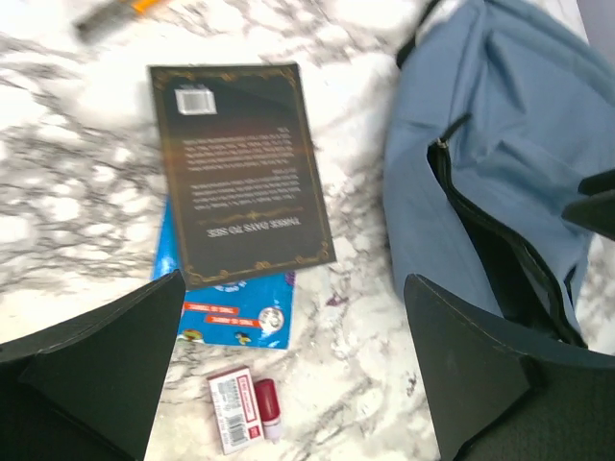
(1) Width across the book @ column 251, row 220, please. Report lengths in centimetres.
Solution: 14.3
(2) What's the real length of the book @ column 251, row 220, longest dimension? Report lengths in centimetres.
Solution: 20.6
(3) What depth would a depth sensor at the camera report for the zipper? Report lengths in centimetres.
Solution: 38.9
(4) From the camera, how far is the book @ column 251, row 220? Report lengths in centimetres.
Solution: 35.2
